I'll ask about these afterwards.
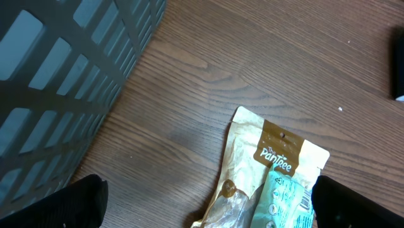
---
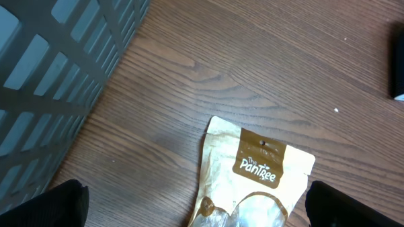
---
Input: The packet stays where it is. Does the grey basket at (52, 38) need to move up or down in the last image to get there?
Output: Down
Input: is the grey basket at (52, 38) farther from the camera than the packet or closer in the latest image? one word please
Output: Closer
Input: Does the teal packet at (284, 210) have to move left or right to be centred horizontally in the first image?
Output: Left
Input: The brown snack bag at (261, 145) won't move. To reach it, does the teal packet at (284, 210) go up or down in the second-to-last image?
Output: Up
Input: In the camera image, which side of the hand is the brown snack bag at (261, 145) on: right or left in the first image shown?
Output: Right
